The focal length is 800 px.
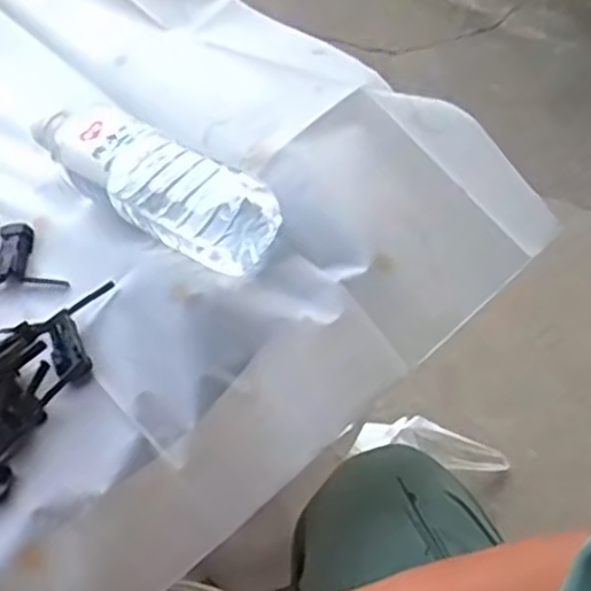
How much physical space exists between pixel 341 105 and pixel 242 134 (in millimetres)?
77

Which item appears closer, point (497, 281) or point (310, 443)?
point (310, 443)

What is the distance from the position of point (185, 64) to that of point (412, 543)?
1.434ft

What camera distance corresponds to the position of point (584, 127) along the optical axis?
1.34 metres

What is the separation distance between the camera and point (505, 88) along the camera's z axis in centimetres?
141.5

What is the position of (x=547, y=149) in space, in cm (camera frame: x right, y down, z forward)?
(43.1, -24.9, 135.7)

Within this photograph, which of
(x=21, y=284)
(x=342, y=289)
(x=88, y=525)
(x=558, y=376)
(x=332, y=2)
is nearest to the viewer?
(x=88, y=525)

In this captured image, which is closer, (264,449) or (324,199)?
(264,449)

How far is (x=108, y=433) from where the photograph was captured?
484 millimetres

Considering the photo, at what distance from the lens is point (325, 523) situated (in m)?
0.56

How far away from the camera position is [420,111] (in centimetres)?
59.7

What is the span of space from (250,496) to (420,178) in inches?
9.92

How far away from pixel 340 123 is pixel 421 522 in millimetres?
285

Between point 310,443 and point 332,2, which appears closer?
point 310,443

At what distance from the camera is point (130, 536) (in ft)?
1.52

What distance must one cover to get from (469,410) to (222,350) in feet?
2.02

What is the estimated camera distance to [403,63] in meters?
1.48

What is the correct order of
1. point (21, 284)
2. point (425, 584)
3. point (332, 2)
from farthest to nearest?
point (332, 2) → point (21, 284) → point (425, 584)

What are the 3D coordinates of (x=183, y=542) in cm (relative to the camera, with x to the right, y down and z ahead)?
(-6.7, 14.6, 46.9)

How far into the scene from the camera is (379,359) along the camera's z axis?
50.8cm

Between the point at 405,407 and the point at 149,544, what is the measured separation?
25.15 inches

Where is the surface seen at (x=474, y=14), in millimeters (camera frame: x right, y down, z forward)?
(360, -565, 1612)

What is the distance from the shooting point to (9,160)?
64.3 cm
